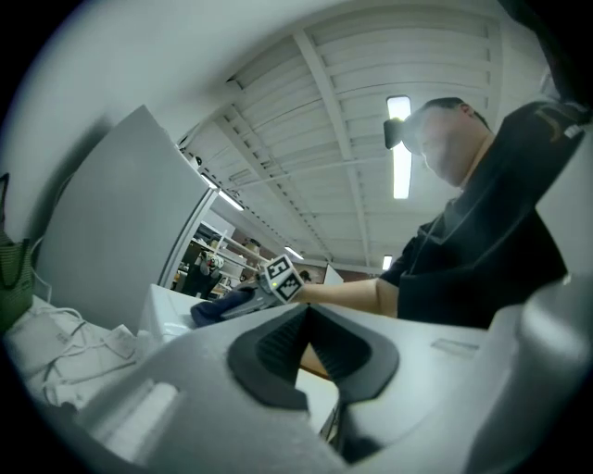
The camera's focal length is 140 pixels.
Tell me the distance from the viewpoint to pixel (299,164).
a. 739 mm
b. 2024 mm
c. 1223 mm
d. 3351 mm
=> b
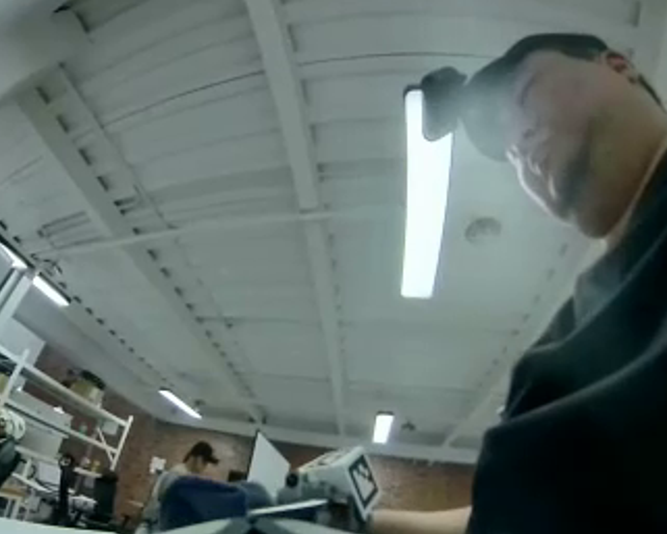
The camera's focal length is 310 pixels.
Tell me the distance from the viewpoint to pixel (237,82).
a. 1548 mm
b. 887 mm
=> a
